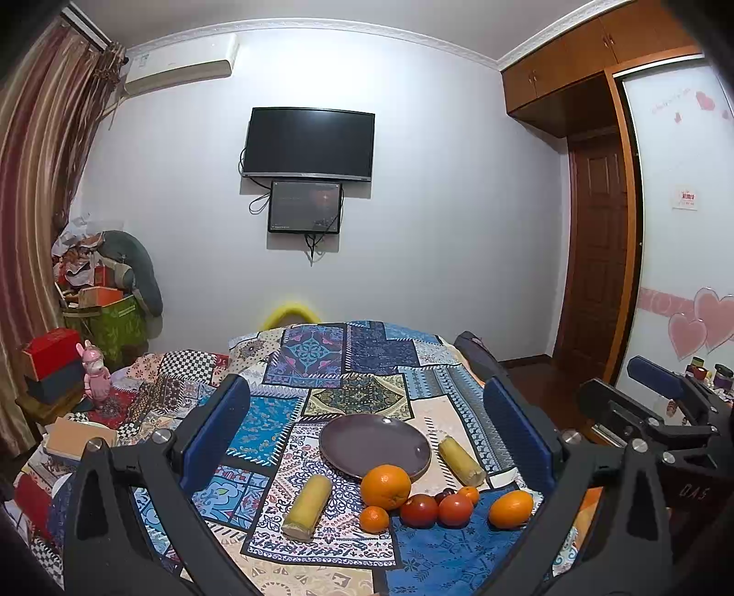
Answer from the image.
Operator: The point at x=552, y=211 is how far from the camera?
(1) 1.9 m
(2) 3.3 m
Robot: (1)
Operator: Which sits closer to the camera, the point at x=475, y=339 or the point at x=335, y=74, in this frame?
(1) the point at x=335, y=74
(2) the point at x=475, y=339
Robot: (1)
Operator: Determine whether the point at x=254, y=265 is located at a distance greater than 3.6 m from the camera.
(1) Yes
(2) No
Robot: (2)
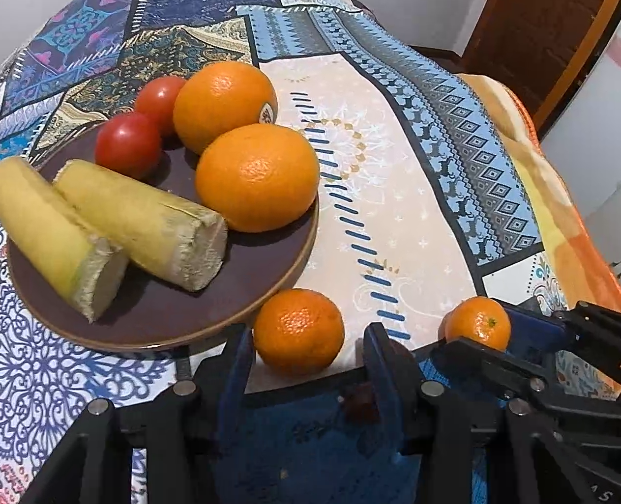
Operator: The point at x=174, y=263 is how far from the camera? Round it.
Robot: 0.1 m
Operator: Which sits closer to the camera, the point at x=331, y=126 or the point at x=369, y=434, in this frame?
(1) the point at x=331, y=126
(2) the point at x=369, y=434
Robot: (2)
Operator: Determine whether the point at x=501, y=379 is located at a distance greater than 0.22 m from the camera.
(1) Yes
(2) No
Robot: (2)
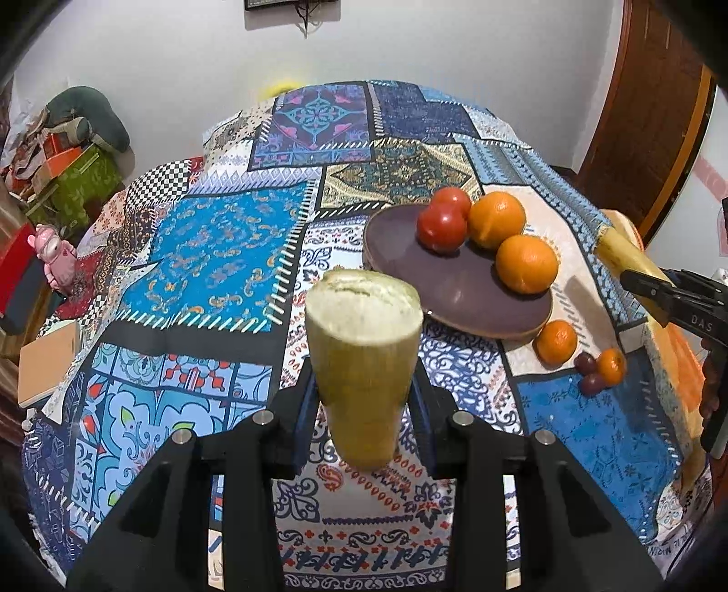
Operator: The point at x=558, y=312 is how far from the camera? Round it.
Robot: 0.2 m
Operator: Which sits closer to the camera, the point at x=540, y=145 or the point at x=360, y=184, in this frame?
(1) the point at x=540, y=145
(2) the point at x=360, y=184
Robot: (2)
Operator: Determine whether the point at x=510, y=164 is located at a distance greater than 0.3 m from the camera.
(1) No
(2) Yes
Robot: (2)
